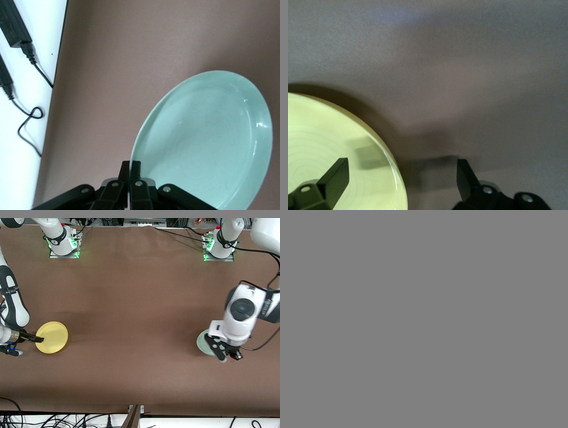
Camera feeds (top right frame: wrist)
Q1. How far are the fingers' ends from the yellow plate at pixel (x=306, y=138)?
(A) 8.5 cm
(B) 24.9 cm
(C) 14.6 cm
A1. A

